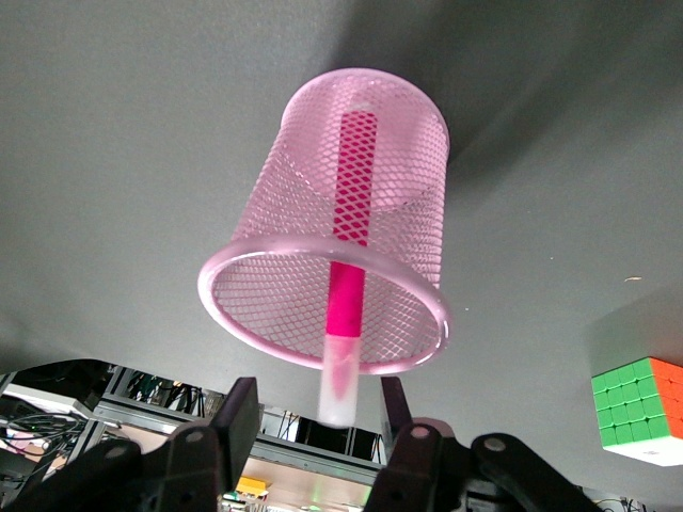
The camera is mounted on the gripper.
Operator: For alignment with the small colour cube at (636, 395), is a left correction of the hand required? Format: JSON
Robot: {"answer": false}
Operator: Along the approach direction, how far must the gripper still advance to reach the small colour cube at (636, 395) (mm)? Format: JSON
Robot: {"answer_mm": 146}
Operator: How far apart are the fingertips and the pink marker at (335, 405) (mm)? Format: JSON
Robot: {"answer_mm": 14}
